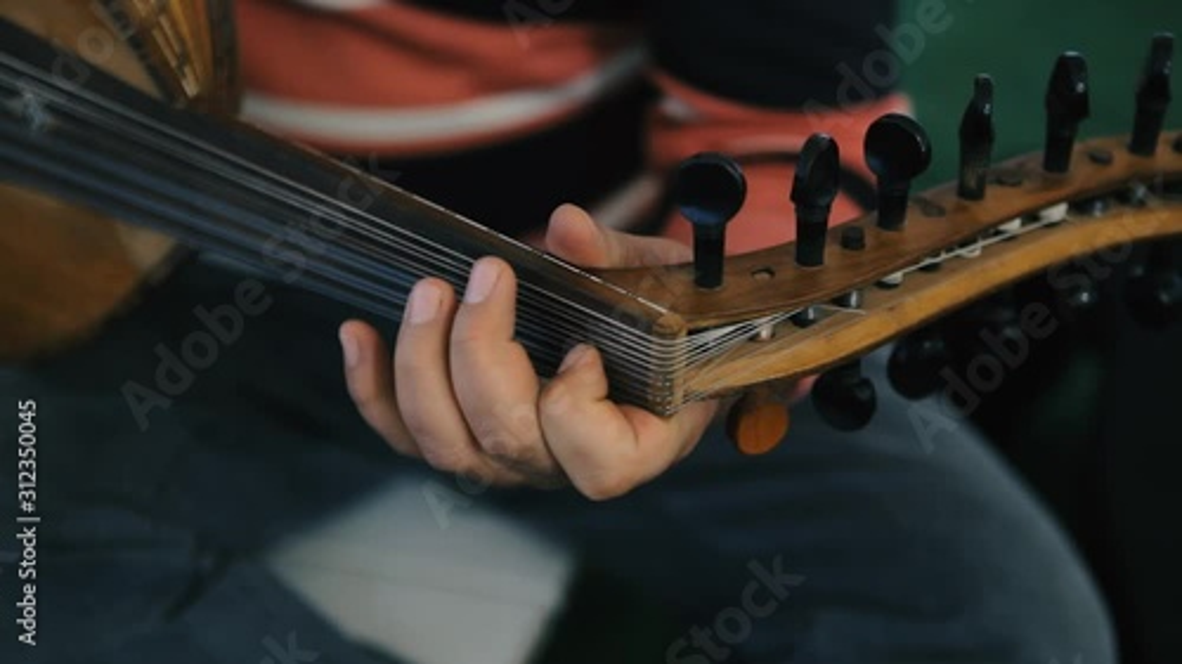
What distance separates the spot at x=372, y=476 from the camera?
83.4 cm
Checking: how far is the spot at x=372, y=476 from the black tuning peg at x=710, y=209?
23.6 cm
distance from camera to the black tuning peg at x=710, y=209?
65.1 cm
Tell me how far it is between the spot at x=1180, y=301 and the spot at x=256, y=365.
34.9 cm
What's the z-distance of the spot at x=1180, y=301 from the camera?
75.9 cm
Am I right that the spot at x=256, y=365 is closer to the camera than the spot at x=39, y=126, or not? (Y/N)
N
